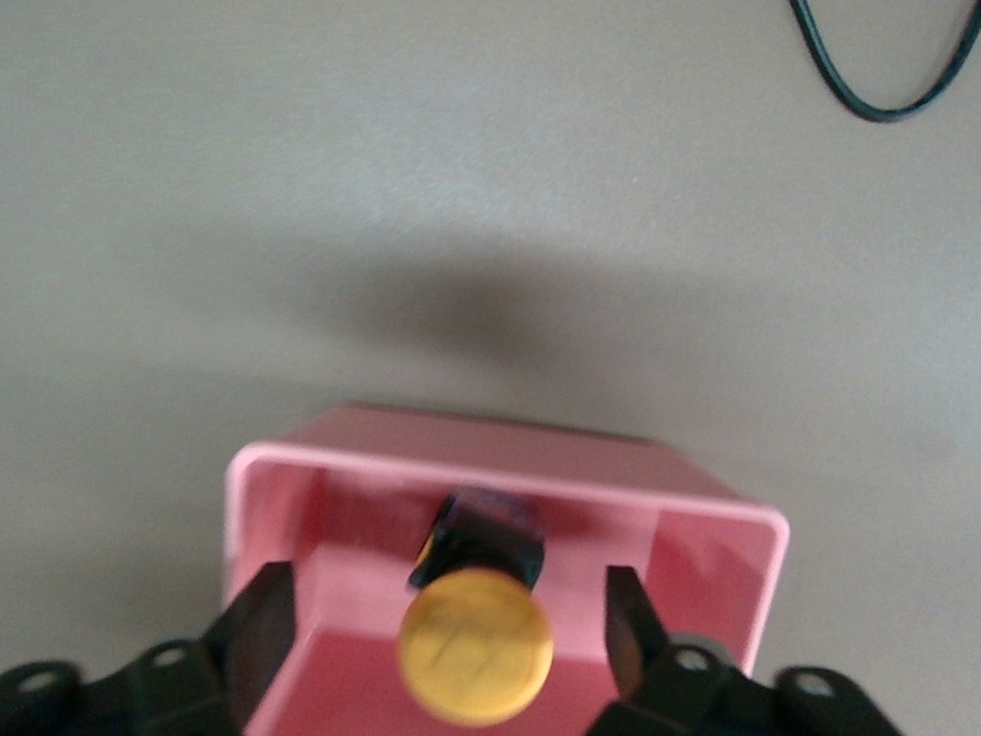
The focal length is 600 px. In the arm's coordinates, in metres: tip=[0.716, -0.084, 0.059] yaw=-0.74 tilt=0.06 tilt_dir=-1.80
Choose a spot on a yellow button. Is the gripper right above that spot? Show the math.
Yellow button: at (475, 635)
Where the gripper would land: (455, 586)
Error right in the image ≈ 0.005 m
Error up in the image ≈ -0.004 m
Image right, in the arm's axes = (cos(yaw), sin(yaw)) = (cos(-0.74), sin(-0.74)) = (0.738, -0.674)
Image up, in the arm's axes = (-sin(yaw), cos(yaw)) = (0.674, 0.738)
Move = error right · image right + error up · image up = 0.005 · (0.738, -0.674) + (-0.004) · (0.674, 0.738) = (0.001, -0.006) m
Goal = tip + move = (0.716, -0.084) + (0.001, -0.006) = (0.717, -0.090) m
Distance to move = √(0.001² + (-0.006)²) = 0.006 m
Lined up (within 0.02 m)? 0.006 < 0.02, so yes
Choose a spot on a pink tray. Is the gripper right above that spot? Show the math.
Pink tray: at (339, 497)
Where the gripper would land: (455, 586)
Error right in the image ≈ -0.045 m
Error up in the image ≈ 0.001 m
Image right, in the arm's axes = (cos(yaw), sin(yaw)) = (cos(-0.74), sin(-0.74)) = (0.738, -0.674)
Image up, in the arm's axes = (-sin(yaw), cos(yaw)) = (0.674, 0.738)
Move = error right · image right + error up · image up = -0.045 · (0.738, -0.674) + 0.001 · (0.674, 0.738) = (-0.033, 0.031) m
Goal = tip + move = (0.716, -0.084) + (-0.033, 0.031) = (0.683, -0.053) m
Distance to move = √((-0.033)² + 0.031²) = 0.045 m
Lined up (within 0.02 m)? 0.045 ≥ 0.02, so no
